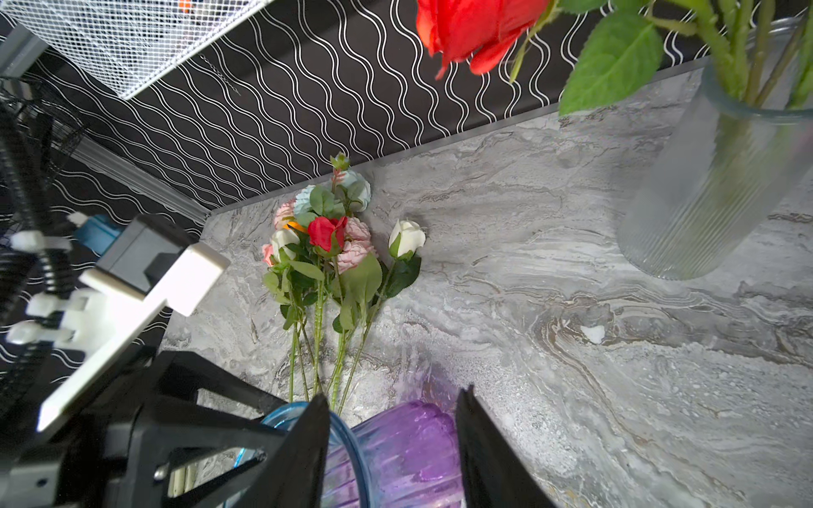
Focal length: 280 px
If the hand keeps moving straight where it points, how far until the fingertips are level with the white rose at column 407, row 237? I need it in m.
0.304

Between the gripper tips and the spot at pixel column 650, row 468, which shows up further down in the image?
the spot at pixel column 650, row 468

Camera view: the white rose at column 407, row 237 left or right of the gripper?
right

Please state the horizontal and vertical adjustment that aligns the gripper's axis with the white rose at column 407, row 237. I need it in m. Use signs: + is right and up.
(0.027, -0.083)

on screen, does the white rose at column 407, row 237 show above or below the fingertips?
above

